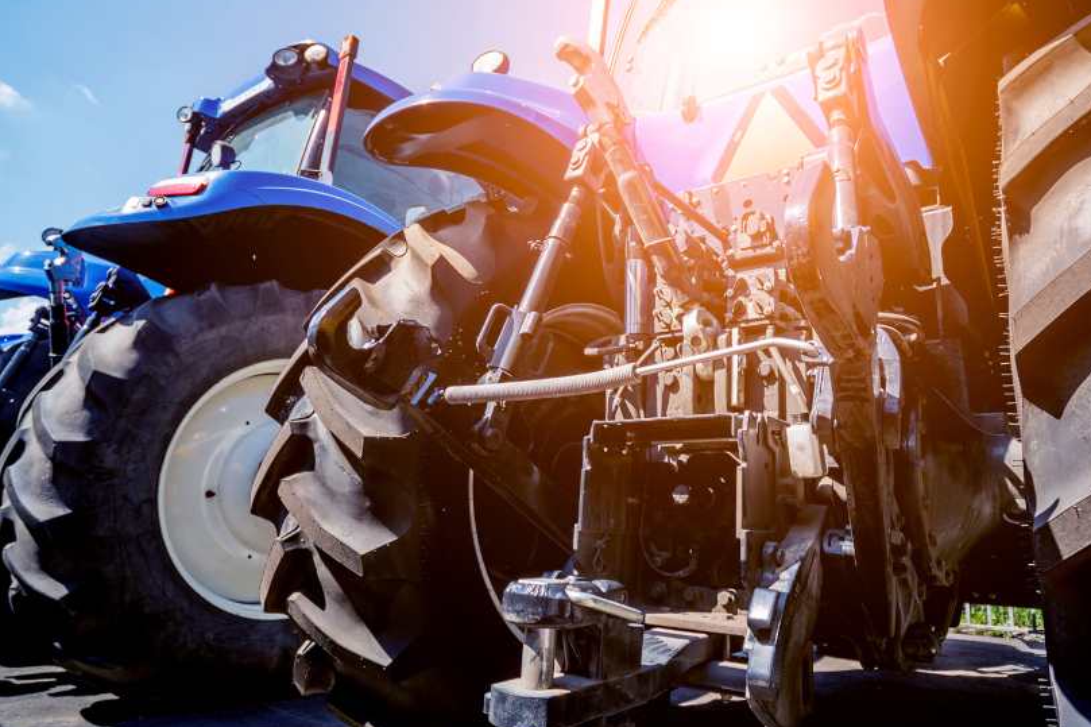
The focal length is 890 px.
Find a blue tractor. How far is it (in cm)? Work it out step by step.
Location: (194, 383)
Opposite edges: (86, 675), (322, 49)
Apparent size = √((322 - 86)² + (675 - 49)²) = 669 px
True size ≈ 299.3 cm
Distance = focal length × true size / apparent size = 890 × 299.3 / 669 = 398.2 cm
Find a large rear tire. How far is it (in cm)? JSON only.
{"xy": [410, 505], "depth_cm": 246.2}
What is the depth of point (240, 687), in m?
3.839
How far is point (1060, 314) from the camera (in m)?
1.718
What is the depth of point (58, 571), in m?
3.559
